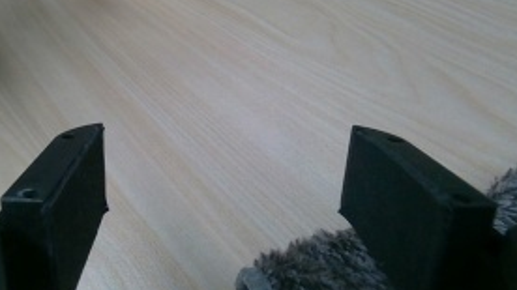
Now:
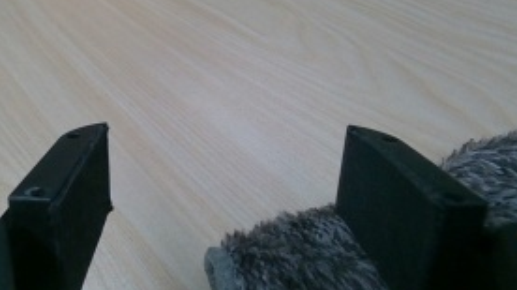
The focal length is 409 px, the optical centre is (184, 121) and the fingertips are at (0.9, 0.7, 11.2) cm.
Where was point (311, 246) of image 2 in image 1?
[354, 270]
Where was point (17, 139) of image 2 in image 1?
[39, 141]
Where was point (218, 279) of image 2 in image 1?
out of view
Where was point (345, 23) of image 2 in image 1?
[380, 25]
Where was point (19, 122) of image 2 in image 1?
[41, 124]
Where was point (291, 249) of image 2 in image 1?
[333, 274]
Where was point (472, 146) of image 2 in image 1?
out of view
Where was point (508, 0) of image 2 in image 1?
out of view
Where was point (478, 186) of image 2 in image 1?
out of view
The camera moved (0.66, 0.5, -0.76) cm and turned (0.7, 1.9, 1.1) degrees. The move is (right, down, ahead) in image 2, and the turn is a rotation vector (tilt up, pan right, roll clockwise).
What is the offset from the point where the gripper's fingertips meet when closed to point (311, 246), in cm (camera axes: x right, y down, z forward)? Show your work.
Same point in image 1: (354, 270)
Lens distortion: small
Corrected for the turn = (354, 270) rotated by (-0.7, -1.9, -1.1) degrees = (342, 271)
Shift in x = 342 - 311 = 31 px
Pixels from centre = 342 - 184 = 158 px
Depth = (focal length * move right - pixels from centre * move ahead) / shift = (409 * 0.66 - 158 * (-0.76)) / 31 = (269.94 - (-120.08)) / 31 = 390.02 / 31 = 12.6 cm
Right of the camera = (x - centre x) * depth / focal length = (311 - 184) * 12.6 / 409 = 3.9 cm
Down from the camera = (y - centre y) * depth / focal length = (246 - 121) * 12.6 / 409 = 3.9 cm
From the fingertips = (right, down, depth) - fingertips = (3.9, 3.9, 12.6) - (0.9, 0.7, 11.2) = (3.0, 3.2, 1.4) cm
Would the fingertips close on that exact spot? no
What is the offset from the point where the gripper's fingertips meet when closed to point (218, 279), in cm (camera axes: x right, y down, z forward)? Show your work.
Same point in image 1: out of view, so can't triangulate
Depth by eye: about 11.8 cm
Right of the camera = (x - centre x) * depth / focal length = (218 - 184) * 11.8 / 409 = 1.0 cm
Down from the camera = (y - centre y) * depth / focal length = (279 - 121) * 11.8 / 409 = 4.6 cm
From the fingertips = (right, down, depth) - fingertips = (1.0, 4.6, 11.8) - (0.9, 0.7, 11.2) = (0.1, 3.9, 0.6) cm
Would the fingertips close on that exact spot? no
